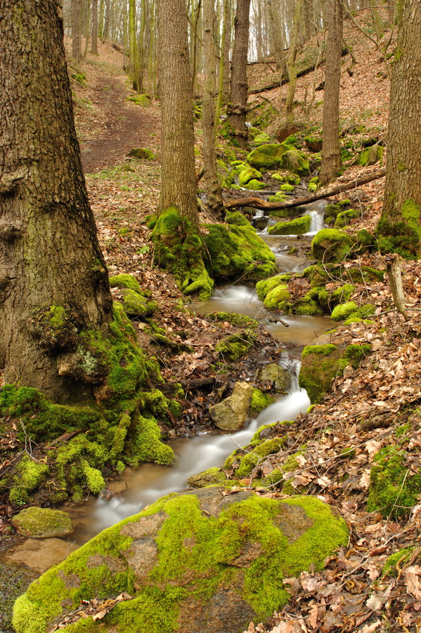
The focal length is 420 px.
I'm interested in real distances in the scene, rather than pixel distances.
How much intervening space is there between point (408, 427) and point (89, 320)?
10.6 ft

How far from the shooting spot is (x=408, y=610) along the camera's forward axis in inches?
75.2

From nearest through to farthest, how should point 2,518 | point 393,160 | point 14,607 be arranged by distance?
point 14,607 → point 2,518 → point 393,160

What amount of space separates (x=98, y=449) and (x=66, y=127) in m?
3.29

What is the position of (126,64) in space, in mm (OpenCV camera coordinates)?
(-7705, -23174, 38125)

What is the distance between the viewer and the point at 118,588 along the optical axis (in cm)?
248

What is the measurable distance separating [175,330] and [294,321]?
244 centimetres

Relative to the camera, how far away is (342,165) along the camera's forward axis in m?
14.7

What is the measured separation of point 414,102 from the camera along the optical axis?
7500mm

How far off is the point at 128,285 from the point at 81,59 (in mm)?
32241

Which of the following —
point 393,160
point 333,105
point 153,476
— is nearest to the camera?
point 153,476

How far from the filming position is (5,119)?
12.8ft

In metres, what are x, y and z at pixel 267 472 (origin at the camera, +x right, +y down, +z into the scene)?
(0.51, 1.42, 3.77)

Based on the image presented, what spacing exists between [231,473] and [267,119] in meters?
25.3

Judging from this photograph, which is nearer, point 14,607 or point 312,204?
point 14,607

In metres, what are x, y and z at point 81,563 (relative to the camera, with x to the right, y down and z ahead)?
(-0.81, 1.55, 2.60)

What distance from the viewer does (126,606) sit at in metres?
2.33

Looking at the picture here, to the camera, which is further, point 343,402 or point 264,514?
point 343,402

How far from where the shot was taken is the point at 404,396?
3.77 meters

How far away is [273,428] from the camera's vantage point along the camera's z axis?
4.93m

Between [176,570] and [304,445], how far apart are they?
6.39 ft

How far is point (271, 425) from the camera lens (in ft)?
16.6
